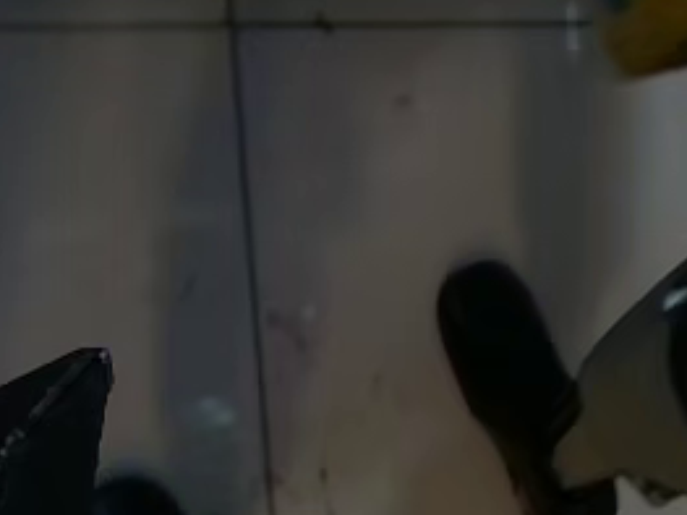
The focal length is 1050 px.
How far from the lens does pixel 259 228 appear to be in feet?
2.13

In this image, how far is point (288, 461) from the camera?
25.59 inches

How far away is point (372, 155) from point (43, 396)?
1.908 ft

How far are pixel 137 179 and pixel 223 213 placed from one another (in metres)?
0.06

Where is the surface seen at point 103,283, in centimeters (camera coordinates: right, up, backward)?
(-14.2, -1.6, -62.3)

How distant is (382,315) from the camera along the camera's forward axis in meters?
0.67

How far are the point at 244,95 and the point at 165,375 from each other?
178mm

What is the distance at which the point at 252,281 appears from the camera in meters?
0.65

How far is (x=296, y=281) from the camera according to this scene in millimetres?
656

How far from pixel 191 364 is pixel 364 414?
114mm

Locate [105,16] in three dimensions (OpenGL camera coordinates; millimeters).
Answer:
(-140, 141, -617)

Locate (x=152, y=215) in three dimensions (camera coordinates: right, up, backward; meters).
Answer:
(-0.114, 0.025, -0.632)

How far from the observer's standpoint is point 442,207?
2.248 ft

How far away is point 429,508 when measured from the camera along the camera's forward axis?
0.67 metres

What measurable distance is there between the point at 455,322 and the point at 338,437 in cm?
10.4

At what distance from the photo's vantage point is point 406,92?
2.229ft

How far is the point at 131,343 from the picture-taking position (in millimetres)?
627
